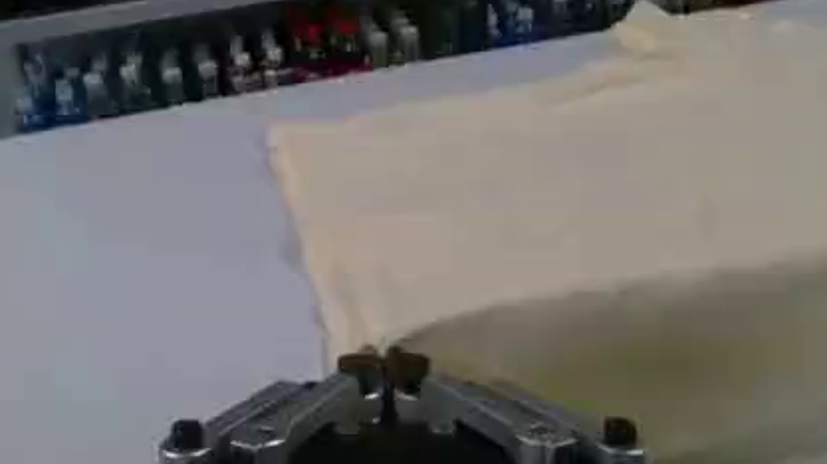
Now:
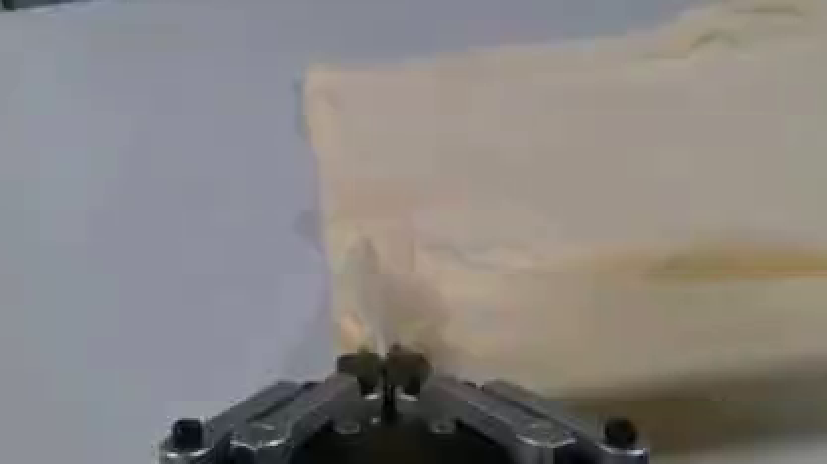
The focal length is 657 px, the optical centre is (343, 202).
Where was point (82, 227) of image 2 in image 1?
[20, 451]
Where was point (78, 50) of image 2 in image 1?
[29, 194]
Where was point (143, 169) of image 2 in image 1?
[100, 359]
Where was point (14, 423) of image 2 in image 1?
out of view
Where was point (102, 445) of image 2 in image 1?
out of view
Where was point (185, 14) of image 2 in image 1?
[152, 146]
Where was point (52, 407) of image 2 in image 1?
out of view
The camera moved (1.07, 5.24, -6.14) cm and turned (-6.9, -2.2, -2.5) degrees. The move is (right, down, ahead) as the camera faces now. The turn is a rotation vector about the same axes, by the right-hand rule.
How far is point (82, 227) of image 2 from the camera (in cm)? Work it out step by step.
In image 1: (20, 451)
Lens distortion: small
With the camera's turn undone = (20, 451) rotated by (6.9, 2.2, 2.5) degrees = (53, 348)
Parallax in y = 348 - 227 = 121 px
Pixels from centre = 348 - 202 = 146 px
Depth = (focal length * move down - pixels from centre * move ahead) / parallax = (657 * 5.24 - 146 * (-6.14)) / 121 = (3442.68 - (-896.44)) / 121 = 4339.12 / 121 = 35.9 cm
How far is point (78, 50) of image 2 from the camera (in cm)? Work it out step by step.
In image 1: (29, 194)
Lens distortion: small
With the camera's turn undone = (29, 194) rotated by (6.9, 2.2, 2.5) degrees = (59, 102)
Parallax in y = 102 - 50 = 52 px
Pixels from centre = 102 - 202 = -100 px
Depth = (focal length * move down - pixels from centre * move ahead) / parallax = (657 * 5.24 - (-100) * (-6.14)) / 52 = (3442.68 - 614) / 52 = 2828.68 / 52 = 54.4 cm
